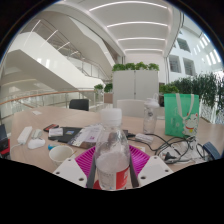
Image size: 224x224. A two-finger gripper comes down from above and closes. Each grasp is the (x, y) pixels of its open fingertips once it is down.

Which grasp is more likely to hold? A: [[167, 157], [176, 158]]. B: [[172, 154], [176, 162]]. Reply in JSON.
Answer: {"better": "B", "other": "too_narrow"}

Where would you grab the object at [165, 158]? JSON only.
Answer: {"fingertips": [[165, 152], [166, 162]]}

